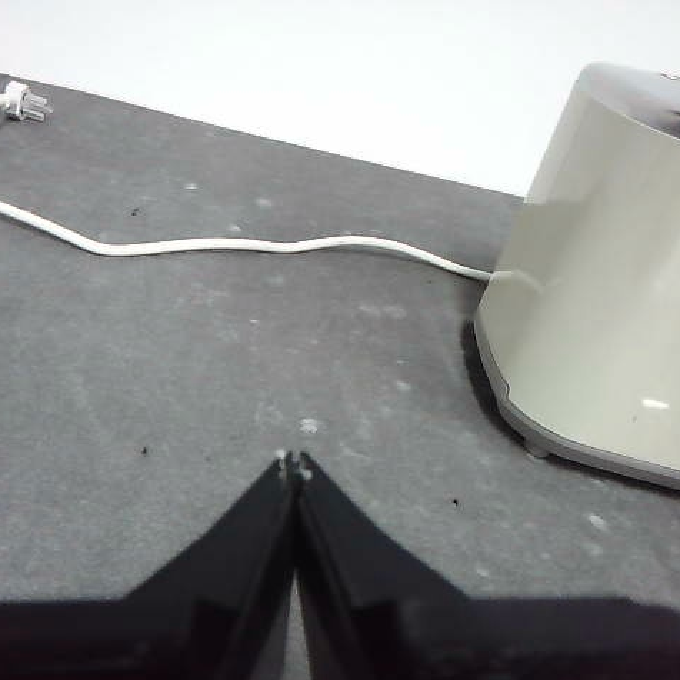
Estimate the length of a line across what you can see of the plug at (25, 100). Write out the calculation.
True size ≈ 3.6 cm
Opposite edges: (6, 99), (46, 103)
Size in the image = sqrt((46 - 6)^2 + (103 - 99)^2) = 40 px
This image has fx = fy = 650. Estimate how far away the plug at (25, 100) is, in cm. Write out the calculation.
Depth = focal length * true size / size in the image = 650 * 3.6 / 40 = 58.5 cm
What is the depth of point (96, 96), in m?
0.751
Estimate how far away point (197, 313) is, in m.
0.409
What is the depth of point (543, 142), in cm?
73.1
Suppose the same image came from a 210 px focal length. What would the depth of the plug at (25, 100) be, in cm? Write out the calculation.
Depth = focal length * true size / size in the image = 210 * 3.6 / 40 = 18.9 cm
